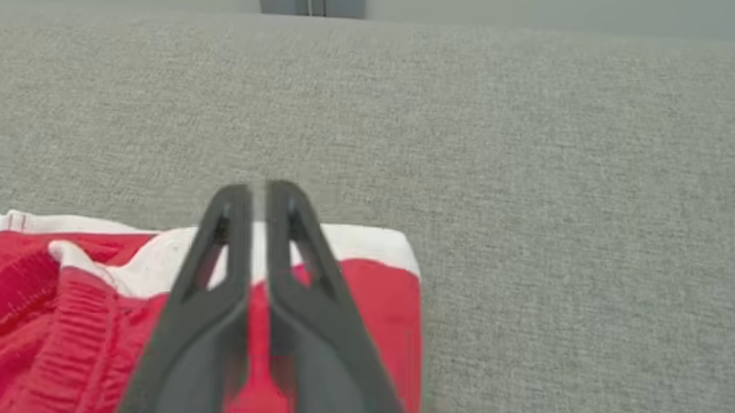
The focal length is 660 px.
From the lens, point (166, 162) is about 28.0 cm away.
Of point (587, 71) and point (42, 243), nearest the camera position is point (42, 243).
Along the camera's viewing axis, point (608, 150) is 29.6 cm out.
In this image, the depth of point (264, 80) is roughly 32.2 cm.
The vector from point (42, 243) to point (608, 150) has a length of 22.8 cm.
